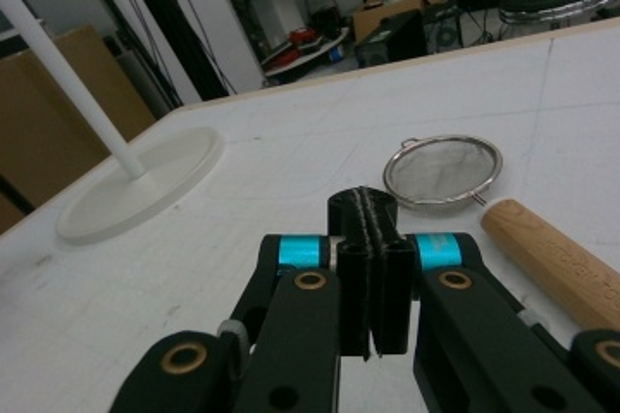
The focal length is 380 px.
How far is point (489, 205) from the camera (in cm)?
20.5
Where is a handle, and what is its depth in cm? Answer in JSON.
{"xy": [603, 300], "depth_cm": 12.8}
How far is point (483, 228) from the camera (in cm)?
18.1
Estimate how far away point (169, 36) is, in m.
1.338
